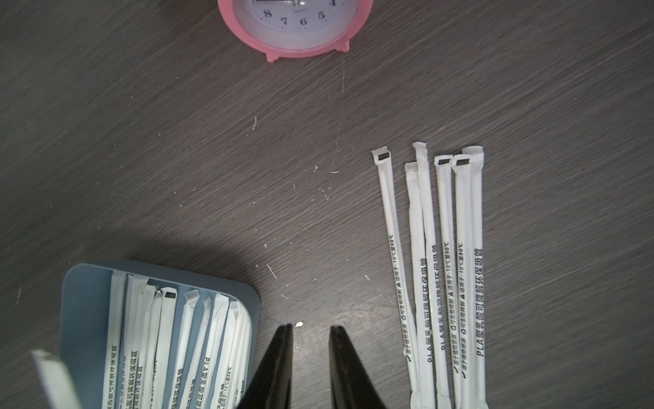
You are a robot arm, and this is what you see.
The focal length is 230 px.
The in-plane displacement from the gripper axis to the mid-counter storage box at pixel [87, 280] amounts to 8.9 inches left and 2.9 inches down.
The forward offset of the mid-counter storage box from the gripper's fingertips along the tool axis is 4.1 inches.
